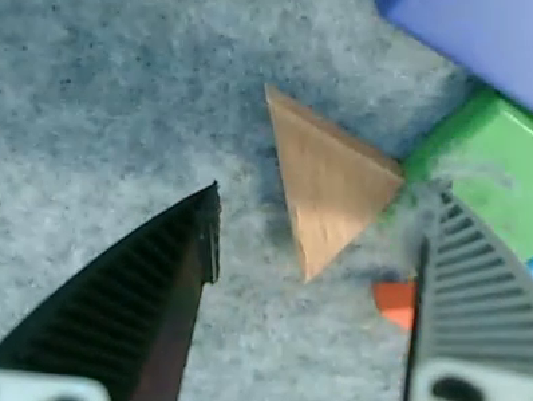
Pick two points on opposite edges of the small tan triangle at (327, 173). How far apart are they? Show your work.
Real size ≈ 2.2 cm
Edge pixels: (283, 183), (391, 159)
Size in pixels = √((391 - 283)² + (183 - 159)²) = 111 px
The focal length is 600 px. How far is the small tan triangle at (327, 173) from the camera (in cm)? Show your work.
Distance = focal length × real size / size in pixels = 600 × 2.2 / 111 = 11.9 cm
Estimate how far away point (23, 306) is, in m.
0.151
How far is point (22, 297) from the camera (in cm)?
14.9
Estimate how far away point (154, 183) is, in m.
0.130
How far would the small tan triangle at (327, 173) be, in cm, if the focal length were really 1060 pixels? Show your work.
Distance = focal length × real size / size in pixels = 1060 × 2.2 / 111 = 21.0 cm
